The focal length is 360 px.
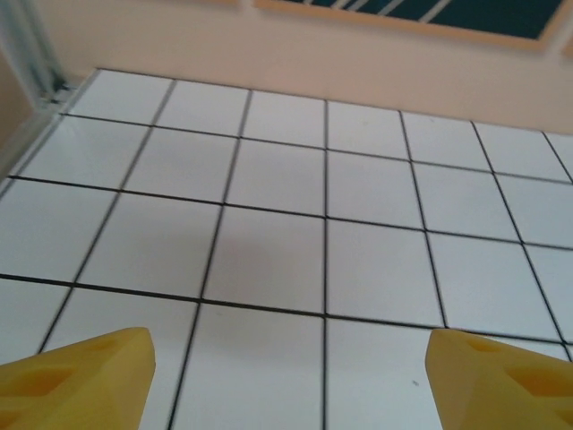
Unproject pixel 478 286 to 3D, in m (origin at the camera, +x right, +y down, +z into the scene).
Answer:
(0.173, 0.062, 0.315)

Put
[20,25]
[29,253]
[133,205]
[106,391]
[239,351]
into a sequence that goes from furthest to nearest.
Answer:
[20,25]
[133,205]
[29,253]
[239,351]
[106,391]

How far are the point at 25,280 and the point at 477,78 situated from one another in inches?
20.30

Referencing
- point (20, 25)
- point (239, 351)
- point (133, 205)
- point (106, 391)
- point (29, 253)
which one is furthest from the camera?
point (20, 25)

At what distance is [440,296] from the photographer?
0.30m

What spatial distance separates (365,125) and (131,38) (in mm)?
307

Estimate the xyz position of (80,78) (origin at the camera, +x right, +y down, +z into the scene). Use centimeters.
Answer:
(-26.9, -18.2, 46.0)

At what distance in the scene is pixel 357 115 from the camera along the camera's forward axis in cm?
45.5

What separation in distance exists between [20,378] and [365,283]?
26.6 cm

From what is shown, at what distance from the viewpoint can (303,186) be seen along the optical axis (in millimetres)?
368

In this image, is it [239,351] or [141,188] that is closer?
[239,351]

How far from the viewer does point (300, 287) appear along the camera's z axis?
0.971ft

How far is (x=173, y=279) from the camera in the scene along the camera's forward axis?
11.35 inches

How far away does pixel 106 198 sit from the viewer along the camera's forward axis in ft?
1.09

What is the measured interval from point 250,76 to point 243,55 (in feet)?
0.09

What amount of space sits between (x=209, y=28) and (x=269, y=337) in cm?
35.0

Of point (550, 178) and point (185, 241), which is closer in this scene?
point (185, 241)

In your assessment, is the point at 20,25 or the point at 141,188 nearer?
the point at 141,188

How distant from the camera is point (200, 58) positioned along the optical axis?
440 mm

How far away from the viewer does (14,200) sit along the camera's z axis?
0.32 meters

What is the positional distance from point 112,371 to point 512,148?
51.1cm

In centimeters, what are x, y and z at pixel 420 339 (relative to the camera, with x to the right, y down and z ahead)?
(10.7, 9.7, 27.9)

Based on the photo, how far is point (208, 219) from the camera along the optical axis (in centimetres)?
32.9
